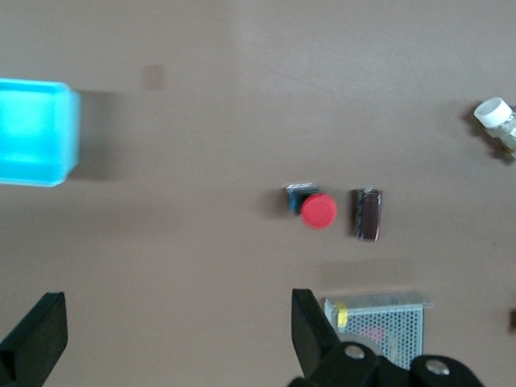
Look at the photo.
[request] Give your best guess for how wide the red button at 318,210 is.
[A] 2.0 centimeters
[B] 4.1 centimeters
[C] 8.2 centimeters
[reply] [B] 4.1 centimeters
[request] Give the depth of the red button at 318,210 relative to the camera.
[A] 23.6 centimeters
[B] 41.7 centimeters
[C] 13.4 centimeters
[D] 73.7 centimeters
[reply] [B] 41.7 centimeters
